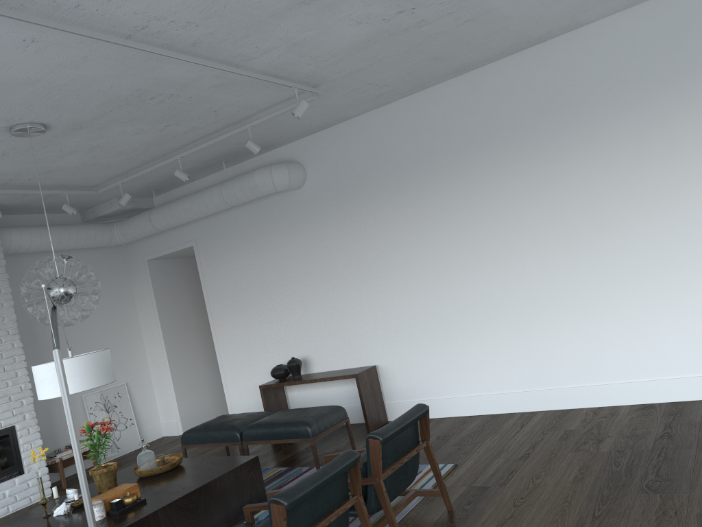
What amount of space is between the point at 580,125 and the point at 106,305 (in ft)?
20.6

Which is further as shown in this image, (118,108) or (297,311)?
(297,311)

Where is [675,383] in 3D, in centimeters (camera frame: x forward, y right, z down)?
(500, 267, 98)

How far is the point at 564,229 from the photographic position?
537 centimetres

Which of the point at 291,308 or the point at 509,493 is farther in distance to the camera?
the point at 291,308

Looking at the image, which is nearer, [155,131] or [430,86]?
[155,131]

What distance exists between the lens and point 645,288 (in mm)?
5066

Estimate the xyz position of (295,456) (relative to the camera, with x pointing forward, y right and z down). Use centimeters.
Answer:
(592, -54, 188)

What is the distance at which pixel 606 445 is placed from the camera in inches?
172

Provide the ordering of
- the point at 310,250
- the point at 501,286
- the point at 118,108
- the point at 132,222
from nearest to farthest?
the point at 118,108 → the point at 501,286 → the point at 310,250 → the point at 132,222

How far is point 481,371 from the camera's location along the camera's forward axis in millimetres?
5908

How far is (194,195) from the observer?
7.19 m

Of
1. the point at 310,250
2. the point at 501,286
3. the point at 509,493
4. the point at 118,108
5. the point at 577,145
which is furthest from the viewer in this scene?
the point at 310,250

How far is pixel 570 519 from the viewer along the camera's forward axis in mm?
3356

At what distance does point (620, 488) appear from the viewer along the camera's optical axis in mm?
3613

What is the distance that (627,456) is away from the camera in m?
4.07

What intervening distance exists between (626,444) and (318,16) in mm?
3597

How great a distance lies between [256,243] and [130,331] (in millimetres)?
2521

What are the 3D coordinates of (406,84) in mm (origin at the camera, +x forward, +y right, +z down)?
(5671, 521, -1666)

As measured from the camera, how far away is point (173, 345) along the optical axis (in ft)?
27.8

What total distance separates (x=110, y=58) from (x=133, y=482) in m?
3.09

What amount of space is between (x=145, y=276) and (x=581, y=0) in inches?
250

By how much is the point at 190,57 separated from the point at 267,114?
1.77 metres
